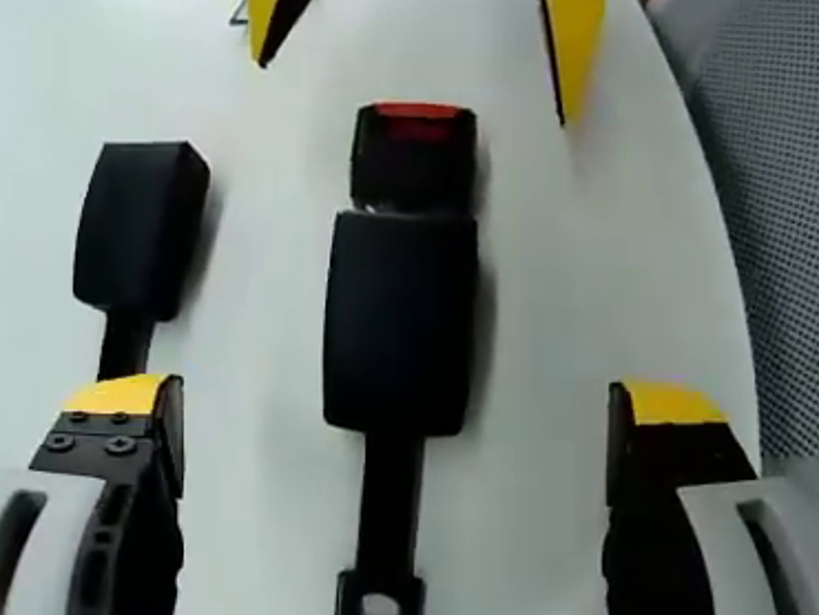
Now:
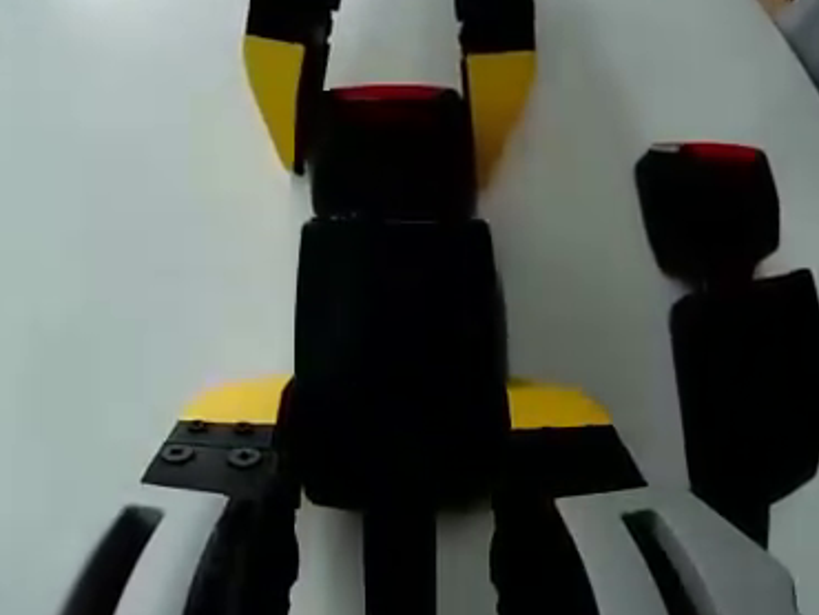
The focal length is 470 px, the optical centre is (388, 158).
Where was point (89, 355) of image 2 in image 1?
[15, 228]
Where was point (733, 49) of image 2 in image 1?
hidden
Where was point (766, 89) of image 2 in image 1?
hidden
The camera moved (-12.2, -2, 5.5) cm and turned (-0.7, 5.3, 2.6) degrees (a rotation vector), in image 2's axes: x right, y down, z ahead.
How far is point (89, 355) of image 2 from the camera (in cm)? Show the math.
Match in image 1: (15, 228)
Lens distortion: too large to triangulate
Depth ≈ 12.4 cm
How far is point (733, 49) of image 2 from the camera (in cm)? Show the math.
Match in image 1: hidden, so can't triangulate
Depth ≈ 20.7 cm
